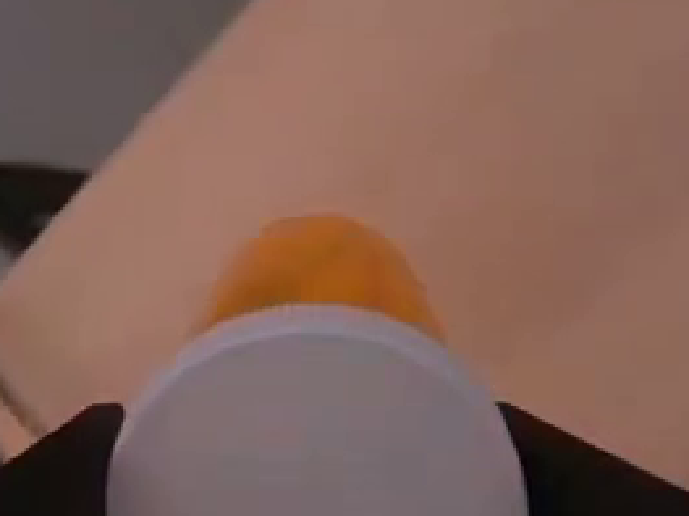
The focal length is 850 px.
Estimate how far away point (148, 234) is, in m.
0.25
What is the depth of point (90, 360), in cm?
26.3
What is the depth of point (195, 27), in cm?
124.2
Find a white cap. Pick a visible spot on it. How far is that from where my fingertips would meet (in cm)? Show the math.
Where the fingertips would meet: pixel (303, 446), depth ~ 11.0 cm
White cap: pixel (318, 491), depth ~ 8.8 cm
Ahead = object depth - fingertip depth = 8.8 - 11.0 = -2.2 cm
Right of the fingertips ~ 0.0 cm
Down from the fingertips ~ 0.1 cm
Straight-line distance = sqrt(ahead**2 + right**2 + down**2) = sqrt((-2.2)**2 + 0.0**2 + 0.1**2) = 2.2 cm
